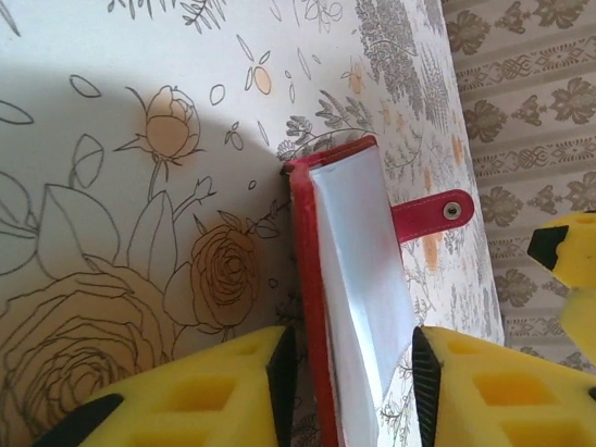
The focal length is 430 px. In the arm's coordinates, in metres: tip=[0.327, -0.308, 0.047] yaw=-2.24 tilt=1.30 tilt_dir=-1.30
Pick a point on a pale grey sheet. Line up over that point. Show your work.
Pale grey sheet: pixel (359, 256)
Spot straight below the gripper: (234, 352)
Error right in the image ≈ 0.047 m
Error up in the image ≈ 0.036 m
Image right, in the arm's axes = (cos(yaw), sin(yaw)) = (cos(-2.24), sin(-2.24)) = (-0.620, -0.784)
Image up, in the arm's axes = (-sin(yaw), cos(yaw)) = (0.784, -0.620)
Move = error right × image right + error up × image up = 0.047 × (-0.620, -0.784) + 0.036 × (0.784, -0.620) = (-0.001, -0.059) m
New position = tip + move = (0.327, -0.308) + (-0.001, -0.059) = (0.326, -0.367) m
Length of the move = √((-0.001)² + (-0.059)²) = 0.059 m
Lined up before moving (within 0.02 m)? 0.059 ≥ 0.02, so no
